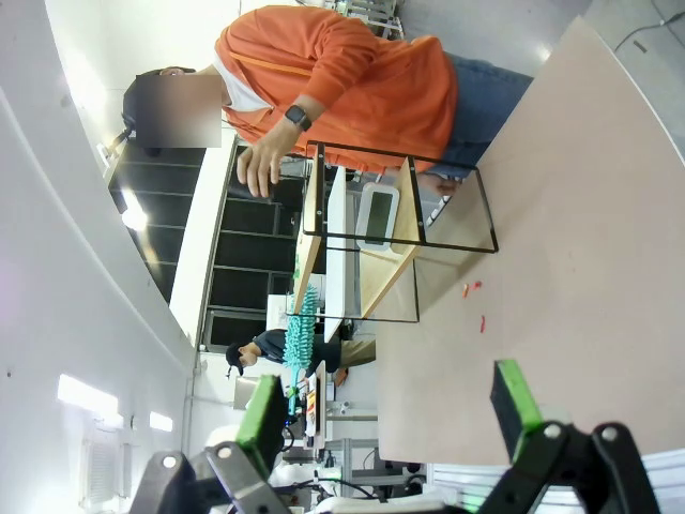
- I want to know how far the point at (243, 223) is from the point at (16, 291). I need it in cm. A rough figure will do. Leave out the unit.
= 464
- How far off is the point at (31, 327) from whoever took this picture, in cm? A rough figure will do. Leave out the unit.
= 159
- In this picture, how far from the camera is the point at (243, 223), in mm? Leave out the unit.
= 6020
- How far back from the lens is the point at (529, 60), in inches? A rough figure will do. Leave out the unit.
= 69
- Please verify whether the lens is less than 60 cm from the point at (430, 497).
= No
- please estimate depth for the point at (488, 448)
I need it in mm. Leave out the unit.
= 615
